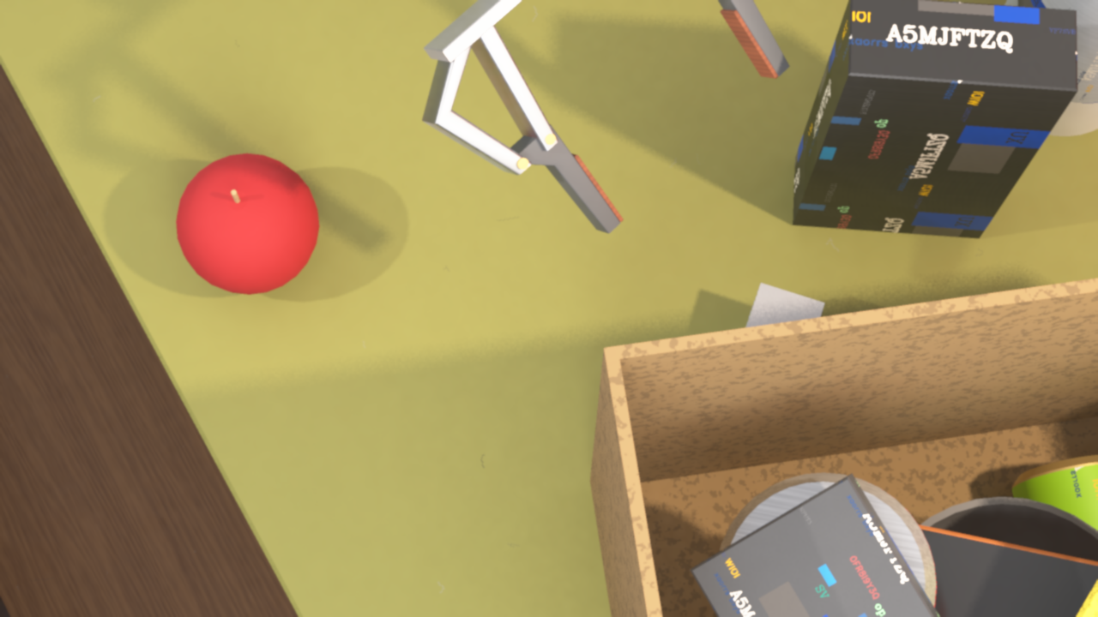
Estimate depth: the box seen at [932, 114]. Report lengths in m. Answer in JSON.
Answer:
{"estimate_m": 0.748}
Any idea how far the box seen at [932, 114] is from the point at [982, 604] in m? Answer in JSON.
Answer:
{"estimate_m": 0.202}
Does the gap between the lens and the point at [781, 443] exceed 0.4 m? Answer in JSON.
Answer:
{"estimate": true}
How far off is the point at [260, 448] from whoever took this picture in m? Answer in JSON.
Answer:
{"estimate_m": 0.849}
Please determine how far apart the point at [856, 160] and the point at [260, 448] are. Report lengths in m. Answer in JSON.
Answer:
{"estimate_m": 0.308}
